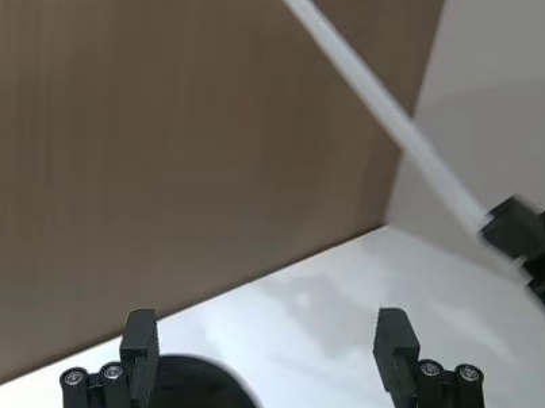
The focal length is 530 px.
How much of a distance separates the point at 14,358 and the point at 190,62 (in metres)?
0.27

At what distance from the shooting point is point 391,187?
0.81 m

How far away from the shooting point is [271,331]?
1.692 ft

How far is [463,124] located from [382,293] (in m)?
0.26

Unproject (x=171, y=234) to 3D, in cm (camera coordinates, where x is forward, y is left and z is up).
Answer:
(48.1, 9.2, -2.8)

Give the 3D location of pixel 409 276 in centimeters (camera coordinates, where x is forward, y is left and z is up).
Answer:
(70.2, -17.8, -9.5)

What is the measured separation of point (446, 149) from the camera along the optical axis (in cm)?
75.2

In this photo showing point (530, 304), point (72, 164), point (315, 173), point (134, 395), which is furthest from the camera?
point (530, 304)

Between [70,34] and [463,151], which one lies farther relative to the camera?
[463,151]

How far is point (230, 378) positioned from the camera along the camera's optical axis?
28.3cm

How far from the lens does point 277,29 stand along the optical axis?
0.48 meters

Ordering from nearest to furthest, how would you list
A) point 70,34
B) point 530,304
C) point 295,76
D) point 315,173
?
1. point 70,34
2. point 295,76
3. point 315,173
4. point 530,304

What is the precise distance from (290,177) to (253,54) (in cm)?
16.4

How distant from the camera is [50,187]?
14.35 inches

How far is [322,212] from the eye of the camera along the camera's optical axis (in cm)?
68.2

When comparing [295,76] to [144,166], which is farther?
[295,76]

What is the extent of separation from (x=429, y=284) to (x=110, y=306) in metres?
0.42

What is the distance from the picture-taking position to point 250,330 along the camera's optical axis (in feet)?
1.67

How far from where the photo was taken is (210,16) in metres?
0.42

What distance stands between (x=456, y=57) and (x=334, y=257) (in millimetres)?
309

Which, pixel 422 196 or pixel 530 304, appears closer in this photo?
pixel 530 304

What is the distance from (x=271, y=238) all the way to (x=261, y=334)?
0.14 m

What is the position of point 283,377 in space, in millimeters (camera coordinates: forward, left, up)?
(452, -9, -149)
